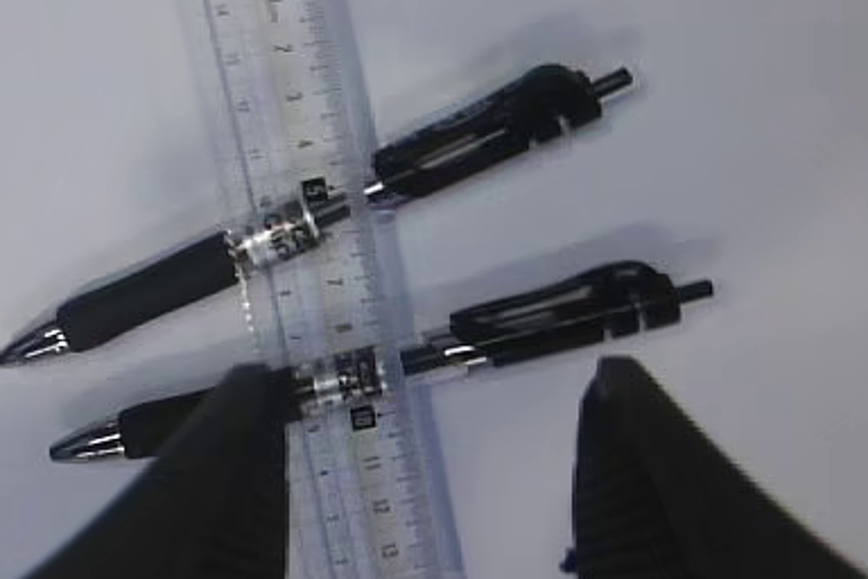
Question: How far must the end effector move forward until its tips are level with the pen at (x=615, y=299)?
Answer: Estimated 0.105 metres.

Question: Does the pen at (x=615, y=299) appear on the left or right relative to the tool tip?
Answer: Pretty sure it's right.

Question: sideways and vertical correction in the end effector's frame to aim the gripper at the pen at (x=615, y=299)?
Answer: Move the gripper 0.043 metres to the right and 0.054 metres down.

